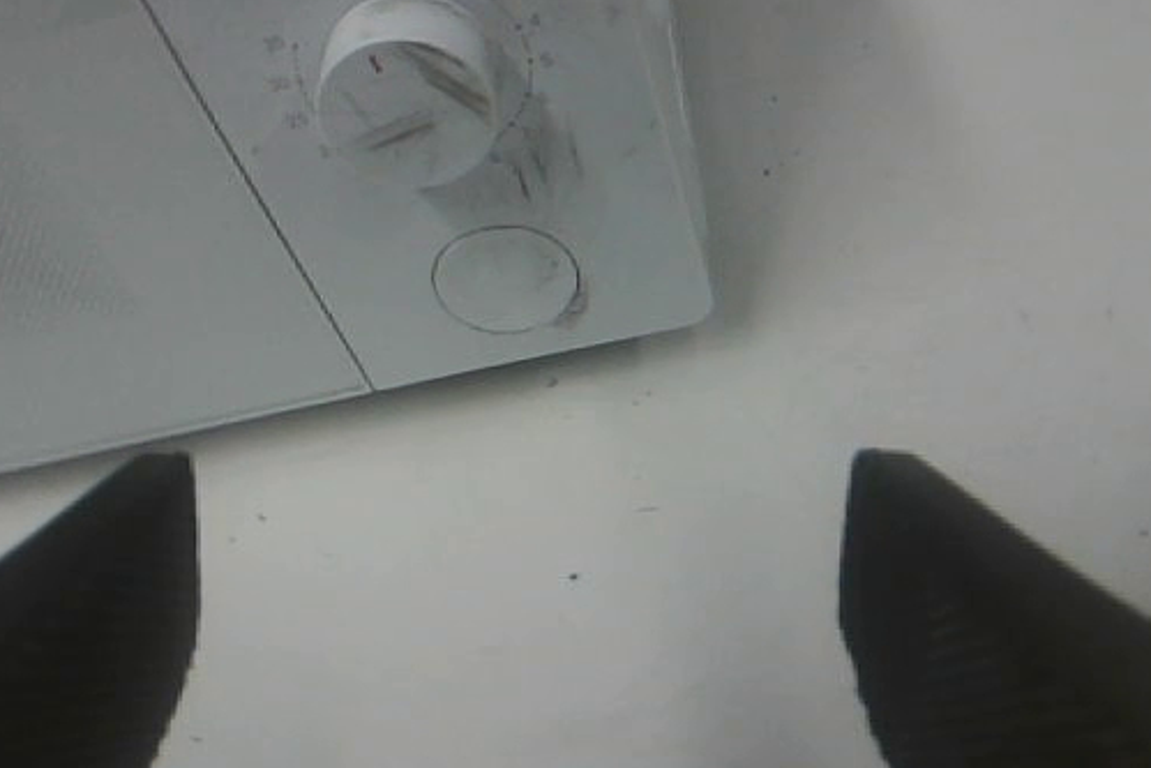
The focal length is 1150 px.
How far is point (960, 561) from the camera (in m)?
0.094
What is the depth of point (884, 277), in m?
0.306
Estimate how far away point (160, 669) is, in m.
0.106
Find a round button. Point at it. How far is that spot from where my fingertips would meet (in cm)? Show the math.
Where the fingertips would meet: at (523, 531), depth ~ 12.0 cm
Round button: at (506, 277), depth ~ 27.8 cm
Forward = object depth - fingertip depth = 27.8 - 12.0 = 15.8 cm
Right of the fingertips ~ -0.4 cm
Down from the fingertips ~ -2.0 cm
Straight-line distance = sqrt(forward**2 + right**2 + down**2) = sqrt(15.8**2 + (-0.4)**2 + (-2.0)**2) = 15.9 cm
